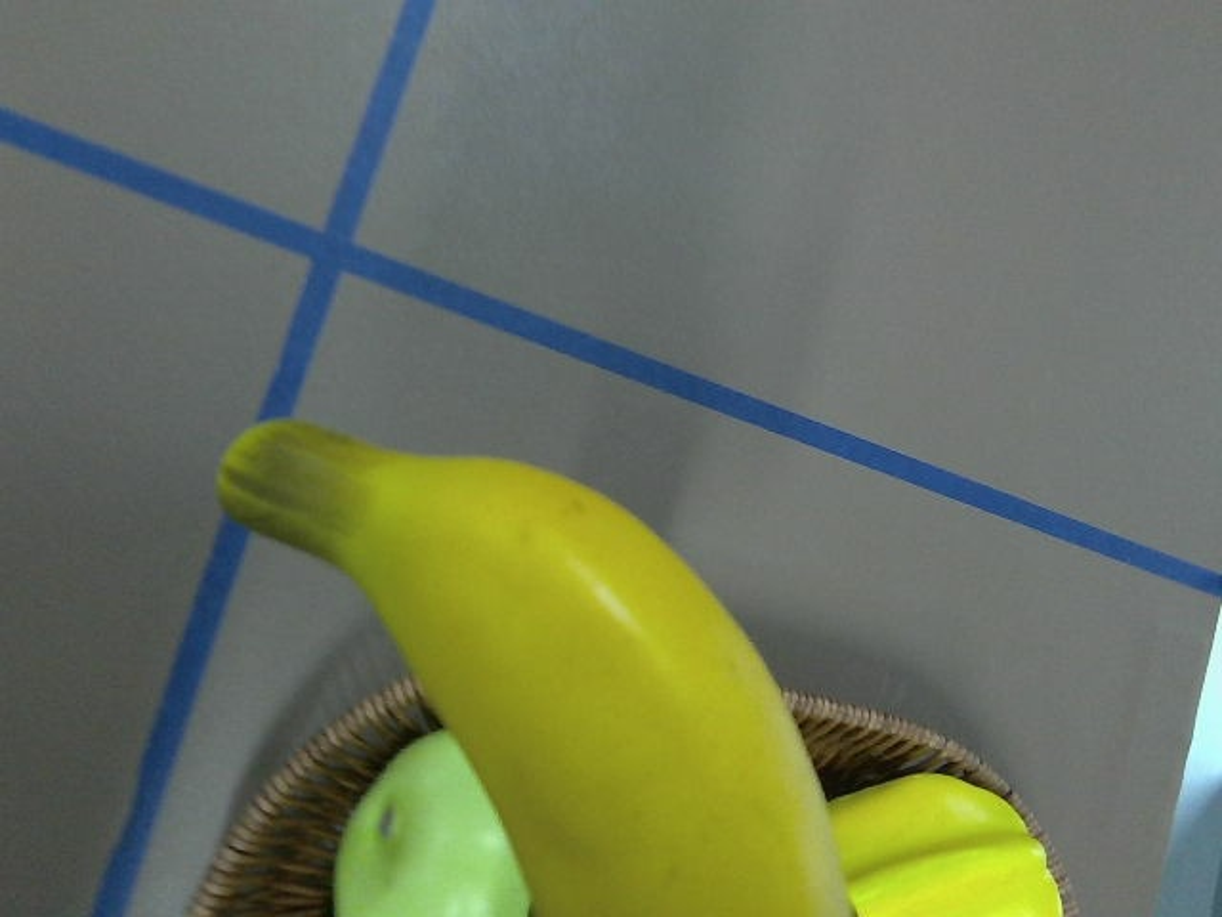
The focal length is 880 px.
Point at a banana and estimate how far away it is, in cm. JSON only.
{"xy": [621, 721], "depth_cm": 9.9}
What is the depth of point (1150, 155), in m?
0.390
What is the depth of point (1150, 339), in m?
0.387
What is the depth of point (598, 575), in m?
0.104
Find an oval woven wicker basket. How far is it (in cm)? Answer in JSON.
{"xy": [270, 870], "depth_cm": 26.5}
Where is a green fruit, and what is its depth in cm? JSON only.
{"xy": [426, 851], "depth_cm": 24.9}
